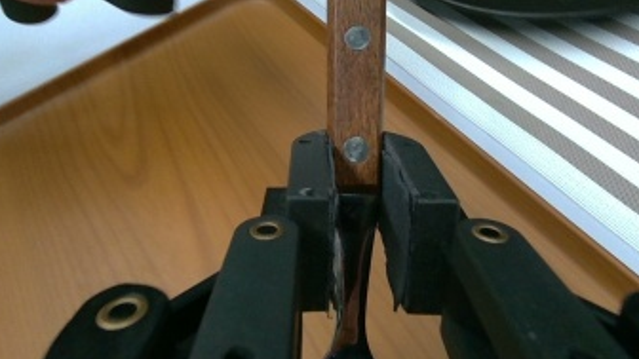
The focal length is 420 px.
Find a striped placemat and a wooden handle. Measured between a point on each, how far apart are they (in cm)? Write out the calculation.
Striped placemat: at (580, 97), depth ≈ 21.5 cm
Wooden handle: at (356, 69), depth ≈ 8.6 cm
Gap in the image plane ≈ 13.1 cm
Depth gap = 21.5 - 8.6 = 12.9 cm
Total distance = sqrt(gap in the image plane^2 + depth gap^2) = sqrt(13.1^2 + 12.9^2) = 18.4 cm
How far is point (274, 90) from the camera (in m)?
0.251
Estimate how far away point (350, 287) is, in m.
0.090
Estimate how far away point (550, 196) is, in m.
0.186
